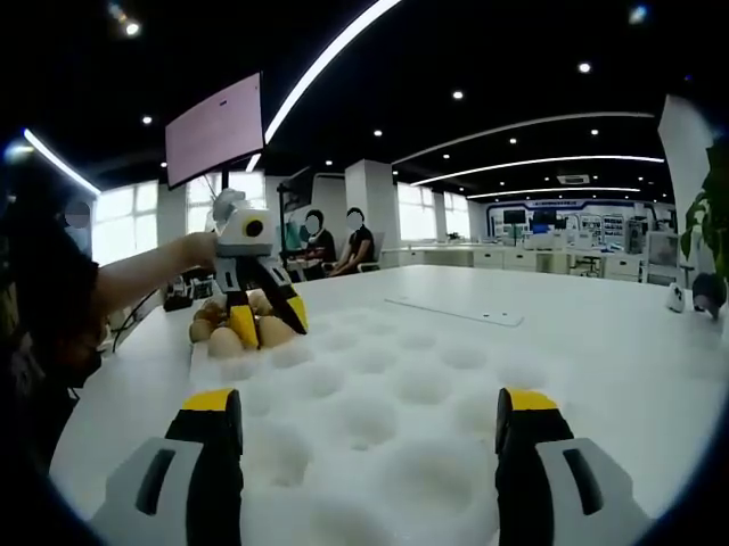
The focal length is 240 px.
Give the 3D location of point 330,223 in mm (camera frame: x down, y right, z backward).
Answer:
(-1286, -823, -5178)

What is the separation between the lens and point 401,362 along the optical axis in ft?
0.611

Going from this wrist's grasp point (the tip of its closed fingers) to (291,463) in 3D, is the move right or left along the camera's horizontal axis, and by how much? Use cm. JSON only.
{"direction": "left", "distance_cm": 4.7}

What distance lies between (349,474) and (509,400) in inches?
2.99

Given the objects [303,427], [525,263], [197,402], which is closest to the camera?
[197,402]

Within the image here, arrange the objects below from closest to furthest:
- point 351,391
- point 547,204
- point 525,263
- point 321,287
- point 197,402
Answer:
1. point 197,402
2. point 351,391
3. point 321,287
4. point 525,263
5. point 547,204

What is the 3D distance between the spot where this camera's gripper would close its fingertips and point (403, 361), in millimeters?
63

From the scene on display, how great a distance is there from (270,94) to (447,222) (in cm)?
524.2

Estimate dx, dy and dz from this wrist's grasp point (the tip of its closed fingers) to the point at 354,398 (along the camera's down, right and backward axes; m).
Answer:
(0.020, -0.020, -0.014)

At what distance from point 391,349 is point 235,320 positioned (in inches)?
6.09

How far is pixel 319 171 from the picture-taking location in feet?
16.116

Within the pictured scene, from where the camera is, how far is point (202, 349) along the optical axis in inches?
8.03

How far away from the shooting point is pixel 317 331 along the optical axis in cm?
26.5

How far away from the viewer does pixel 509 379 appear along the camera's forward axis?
0.445 ft

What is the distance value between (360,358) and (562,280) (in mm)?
728

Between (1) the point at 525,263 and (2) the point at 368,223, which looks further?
(2) the point at 368,223

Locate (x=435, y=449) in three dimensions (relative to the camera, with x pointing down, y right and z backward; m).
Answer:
(0.078, 0.031, -0.089)

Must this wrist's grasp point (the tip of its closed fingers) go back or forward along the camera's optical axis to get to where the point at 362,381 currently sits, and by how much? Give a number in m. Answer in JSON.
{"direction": "forward", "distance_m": 0.034}

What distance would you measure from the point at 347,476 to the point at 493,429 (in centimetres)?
7.4

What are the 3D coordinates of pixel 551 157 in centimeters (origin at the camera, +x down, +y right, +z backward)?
(-255.3, 376.7, -336.1)

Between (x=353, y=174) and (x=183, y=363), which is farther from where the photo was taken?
(x=353, y=174)

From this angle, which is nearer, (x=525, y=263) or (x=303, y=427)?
(x=303, y=427)

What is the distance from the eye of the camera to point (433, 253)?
331.0cm

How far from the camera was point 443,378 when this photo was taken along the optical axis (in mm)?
155

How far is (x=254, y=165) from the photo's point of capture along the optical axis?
12.860 ft

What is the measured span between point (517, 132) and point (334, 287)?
4396 millimetres

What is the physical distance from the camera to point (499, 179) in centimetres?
537.9
